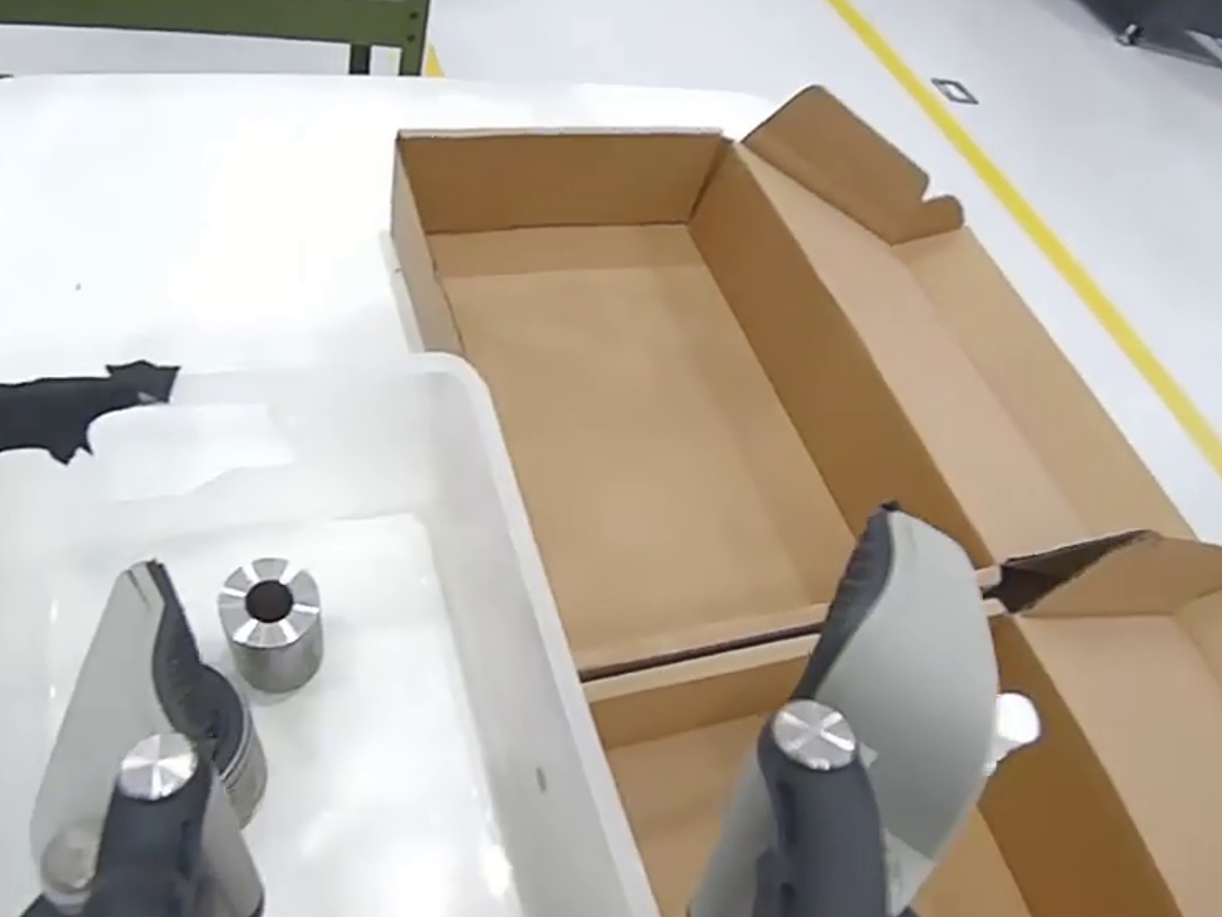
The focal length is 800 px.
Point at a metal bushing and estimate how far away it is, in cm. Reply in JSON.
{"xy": [268, 597], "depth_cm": 30.1}
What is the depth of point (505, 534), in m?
0.28
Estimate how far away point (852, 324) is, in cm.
41.5
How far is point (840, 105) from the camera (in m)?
0.49
